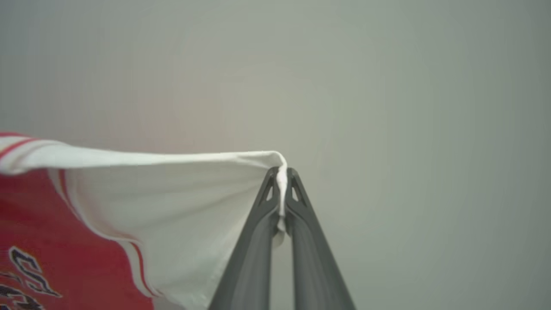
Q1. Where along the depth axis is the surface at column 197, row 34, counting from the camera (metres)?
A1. 0.247 m

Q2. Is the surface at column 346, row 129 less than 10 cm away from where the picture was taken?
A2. nope

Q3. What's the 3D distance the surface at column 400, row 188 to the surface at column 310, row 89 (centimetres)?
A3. 16.8 cm

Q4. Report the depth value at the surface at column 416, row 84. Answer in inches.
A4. 9.9 in

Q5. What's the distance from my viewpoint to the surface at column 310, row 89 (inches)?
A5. 10.1 in

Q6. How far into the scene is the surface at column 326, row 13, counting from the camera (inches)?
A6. 9.6 in

